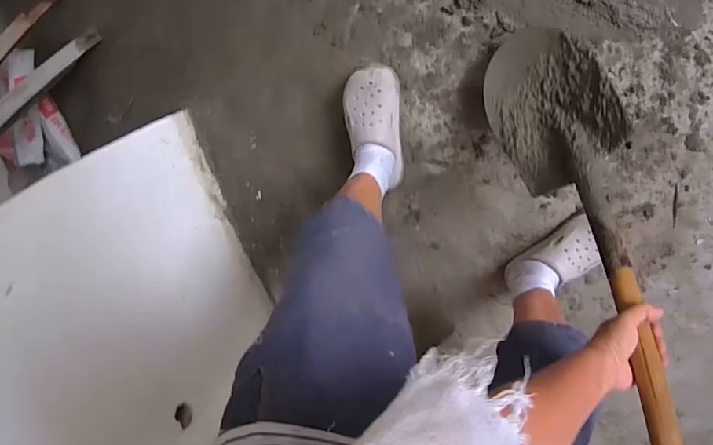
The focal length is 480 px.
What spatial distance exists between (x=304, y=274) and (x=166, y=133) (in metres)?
0.707

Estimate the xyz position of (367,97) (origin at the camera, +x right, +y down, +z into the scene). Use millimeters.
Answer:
(19, -234, 889)

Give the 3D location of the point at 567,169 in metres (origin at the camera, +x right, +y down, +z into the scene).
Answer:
(0.314, -0.080, 0.672)

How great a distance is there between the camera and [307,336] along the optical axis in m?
0.508

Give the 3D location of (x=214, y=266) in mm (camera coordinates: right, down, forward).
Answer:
(-350, 106, 1144)

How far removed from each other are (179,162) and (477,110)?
27.21 inches

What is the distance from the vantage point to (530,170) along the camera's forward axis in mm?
737

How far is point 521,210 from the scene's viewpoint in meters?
0.931

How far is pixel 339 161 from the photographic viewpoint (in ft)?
3.530

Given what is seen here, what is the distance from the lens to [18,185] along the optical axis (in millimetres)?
1690

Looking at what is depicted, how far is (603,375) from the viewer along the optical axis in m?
0.431

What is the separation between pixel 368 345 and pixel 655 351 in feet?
1.090

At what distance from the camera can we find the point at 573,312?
3.177 feet

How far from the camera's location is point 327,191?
113.8 cm

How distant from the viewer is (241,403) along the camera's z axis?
492 mm

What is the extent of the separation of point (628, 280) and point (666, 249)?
1.439ft

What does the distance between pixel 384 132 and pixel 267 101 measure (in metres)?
0.342
